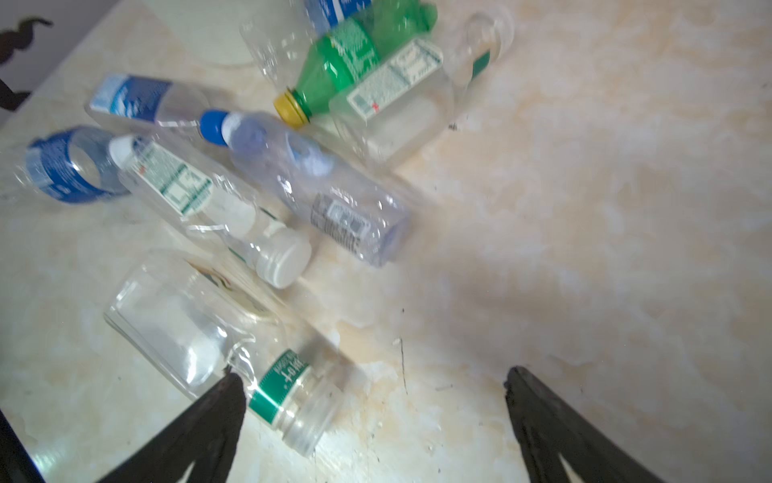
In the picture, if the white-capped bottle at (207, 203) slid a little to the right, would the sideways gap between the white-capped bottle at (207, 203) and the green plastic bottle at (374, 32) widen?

no

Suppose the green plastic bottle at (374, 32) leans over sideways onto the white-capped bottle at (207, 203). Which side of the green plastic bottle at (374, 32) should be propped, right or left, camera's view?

left

